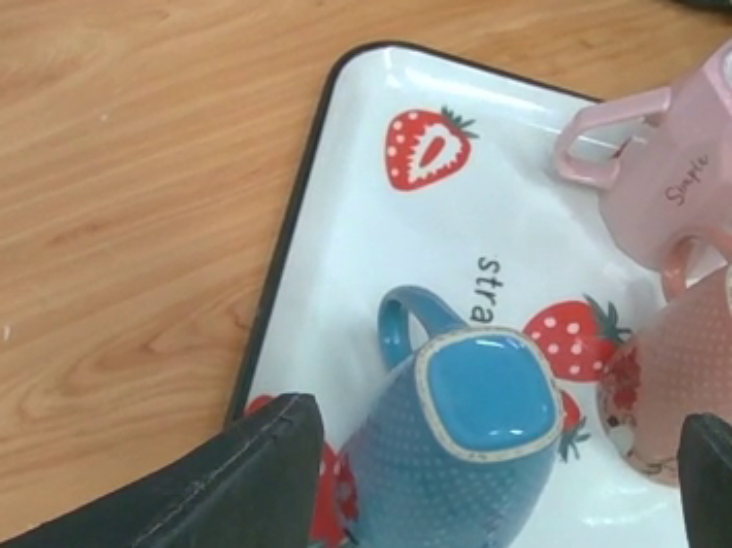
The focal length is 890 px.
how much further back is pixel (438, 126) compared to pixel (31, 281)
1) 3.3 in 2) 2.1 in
1)

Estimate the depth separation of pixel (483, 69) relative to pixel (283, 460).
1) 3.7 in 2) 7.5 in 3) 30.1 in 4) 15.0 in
4)

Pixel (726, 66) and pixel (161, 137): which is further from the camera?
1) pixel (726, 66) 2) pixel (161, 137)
2)

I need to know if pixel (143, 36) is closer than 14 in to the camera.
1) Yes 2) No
2)

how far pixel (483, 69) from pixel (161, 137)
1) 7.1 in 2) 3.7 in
1)

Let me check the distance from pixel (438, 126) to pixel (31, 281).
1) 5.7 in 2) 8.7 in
2)

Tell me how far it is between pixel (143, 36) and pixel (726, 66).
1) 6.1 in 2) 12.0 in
2)

